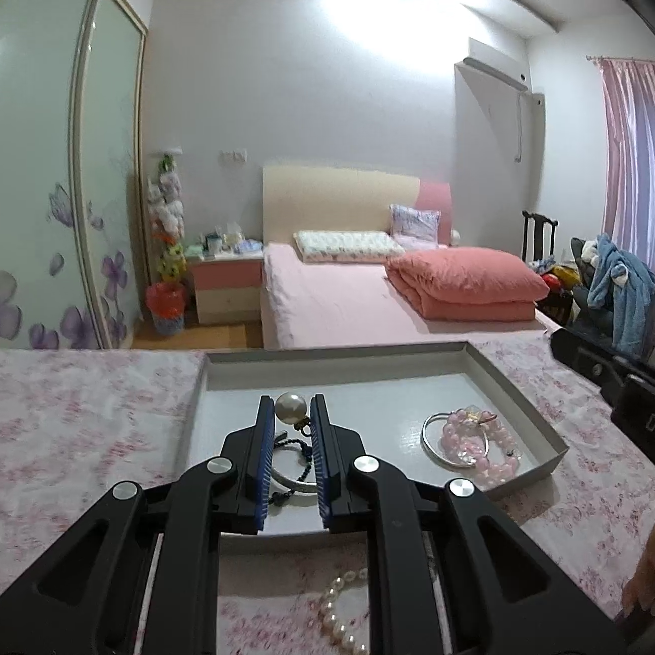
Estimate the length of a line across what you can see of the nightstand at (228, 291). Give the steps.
Actual size ≈ 45.0 cm
Edges: (224, 254), (232, 322)
Apparent size = sqrt((232 - 224)^2 + (322 - 254)^2) = 68 px
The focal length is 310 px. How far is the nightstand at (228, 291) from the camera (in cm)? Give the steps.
Depth = focal length * actual size / apparent size = 310 * 45.0 / 68 = 205.1 cm
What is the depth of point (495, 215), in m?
2.250
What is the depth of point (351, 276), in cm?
159.1
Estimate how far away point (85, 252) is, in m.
1.208
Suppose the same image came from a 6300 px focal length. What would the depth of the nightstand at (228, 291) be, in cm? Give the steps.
Depth = focal length * actual size / apparent size = 6300 * 45.0 / 68 = 4169.1 cm
